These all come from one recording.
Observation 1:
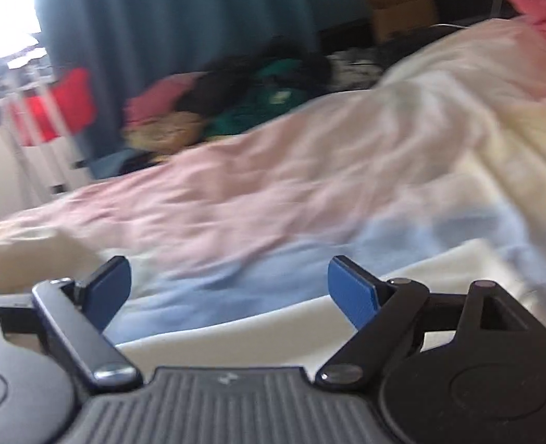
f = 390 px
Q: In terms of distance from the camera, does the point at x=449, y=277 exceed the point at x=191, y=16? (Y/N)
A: N.
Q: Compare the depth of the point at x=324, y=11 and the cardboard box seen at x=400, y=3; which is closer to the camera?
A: cardboard box seen at x=400, y=3
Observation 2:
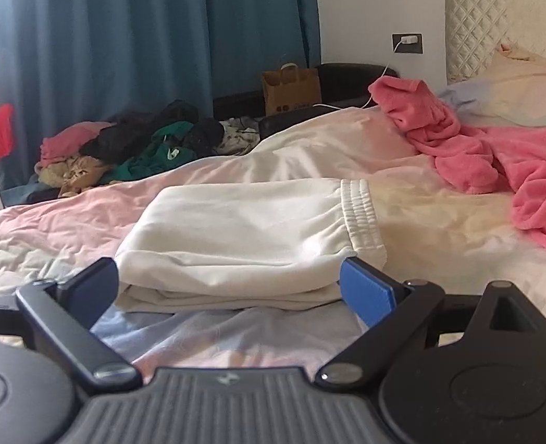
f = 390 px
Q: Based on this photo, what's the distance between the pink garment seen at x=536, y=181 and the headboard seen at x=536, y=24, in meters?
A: 0.68
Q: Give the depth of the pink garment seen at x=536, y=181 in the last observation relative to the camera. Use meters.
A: 0.56
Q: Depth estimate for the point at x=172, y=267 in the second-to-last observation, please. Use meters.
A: 0.42
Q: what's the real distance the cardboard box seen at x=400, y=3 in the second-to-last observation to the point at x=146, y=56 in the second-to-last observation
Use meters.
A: 1.05
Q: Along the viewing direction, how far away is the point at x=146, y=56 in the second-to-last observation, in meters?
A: 1.42
